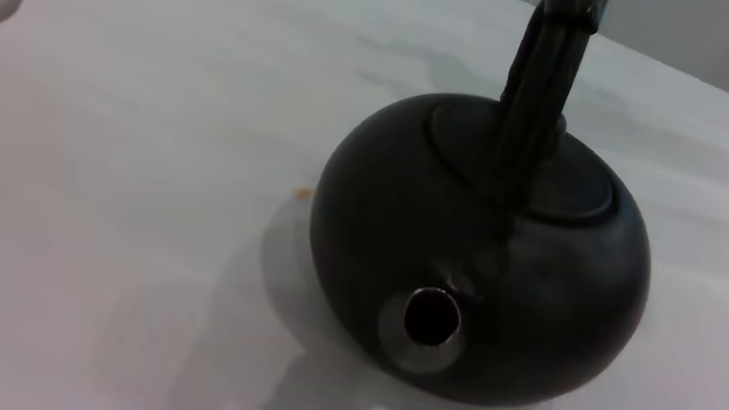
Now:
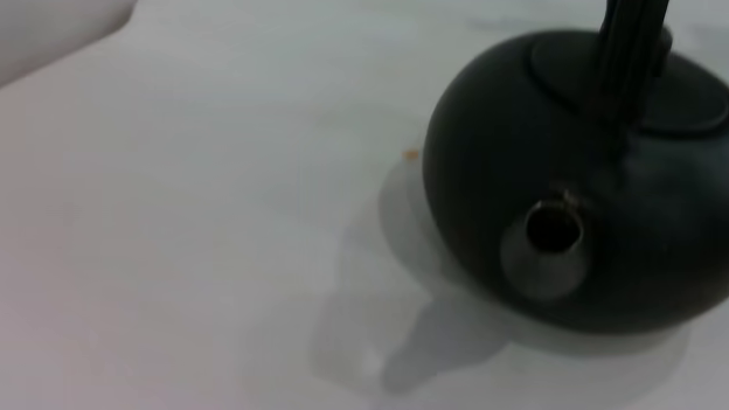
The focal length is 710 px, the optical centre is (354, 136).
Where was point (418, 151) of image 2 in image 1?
[310, 193]
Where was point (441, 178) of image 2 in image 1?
[329, 233]
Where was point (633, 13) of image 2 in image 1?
[533, 101]
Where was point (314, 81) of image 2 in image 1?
[213, 104]
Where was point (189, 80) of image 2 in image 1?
[77, 87]
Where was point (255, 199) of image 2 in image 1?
[132, 228]
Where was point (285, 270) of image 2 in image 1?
[154, 312]
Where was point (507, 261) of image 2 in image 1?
[385, 332]
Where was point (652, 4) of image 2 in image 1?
[552, 95]
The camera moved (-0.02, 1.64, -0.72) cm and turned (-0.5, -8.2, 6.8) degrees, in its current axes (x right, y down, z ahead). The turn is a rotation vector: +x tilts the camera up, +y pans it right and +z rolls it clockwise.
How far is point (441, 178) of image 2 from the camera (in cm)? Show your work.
In image 1: (329, 233)
Lens distortion: small
With the camera's turn undone = (329, 233) rotated by (0.5, 8.2, -6.8) degrees = (442, 224)
Disparity in y = 224 - 178 = 46 px
Pixels from centre = 224 - 136 = 88 px
Depth = (focal length * move down - pixels from centre * move ahead) / disparity = (710 * 1.64 - 88 * (-0.72)) / 46 = (1164.4 - (-63.36)) / 46 = 1227.76 / 46 = 26.7 cm
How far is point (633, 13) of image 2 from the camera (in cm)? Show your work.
In image 1: (533, 101)
Lens distortion: small
With the camera's turn undone = (533, 101) rotated by (0.5, 8.2, -6.8) degrees = (640, 65)
Disparity in y = 65 - 13 = 52 px
Pixels from centre = 65 - 136 = -71 px
Depth = (focal length * move down - pixels from centre * move ahead) / disparity = (710 * 1.64 - (-71) * (-0.72)) / 52 = (1164.4 - 51.12) / 52 = 1113.28 / 52 = 21.4 cm
